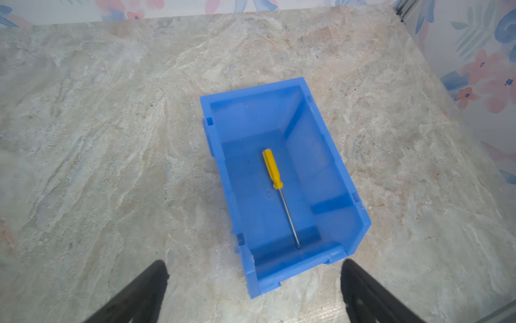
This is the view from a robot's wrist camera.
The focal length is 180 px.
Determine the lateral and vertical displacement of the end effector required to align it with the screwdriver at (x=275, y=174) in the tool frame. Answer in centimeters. Right by 3.8 cm, down by 6.9 cm.
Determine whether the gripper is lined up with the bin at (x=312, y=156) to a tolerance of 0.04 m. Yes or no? No
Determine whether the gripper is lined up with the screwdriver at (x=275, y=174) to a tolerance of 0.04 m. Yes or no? No
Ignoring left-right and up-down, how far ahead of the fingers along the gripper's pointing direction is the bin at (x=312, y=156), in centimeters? Approximately 18.6 cm.
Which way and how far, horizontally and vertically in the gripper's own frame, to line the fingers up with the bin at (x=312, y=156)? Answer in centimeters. Right by 9.0 cm, down by 2.6 cm.
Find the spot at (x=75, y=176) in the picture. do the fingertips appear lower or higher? Lower.
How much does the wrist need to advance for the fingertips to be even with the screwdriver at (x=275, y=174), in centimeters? Approximately 21.1 cm.
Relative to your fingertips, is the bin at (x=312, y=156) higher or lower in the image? Higher.
